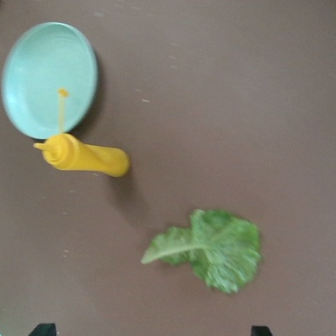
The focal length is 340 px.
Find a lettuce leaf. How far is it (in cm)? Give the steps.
Location: (212, 248)
Edge pixels: (166, 230), (258, 264)
Size in the image = √((258 − 166)² + (264 − 230)²) = 98 px
Physical size ≈ 14.2 cm
Depth = focal length × physical size / size in the image = 340 × 14.2 / 98 = 49.3 cm
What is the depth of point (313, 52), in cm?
44.4
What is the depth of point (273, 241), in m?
0.469
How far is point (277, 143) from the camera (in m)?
0.464
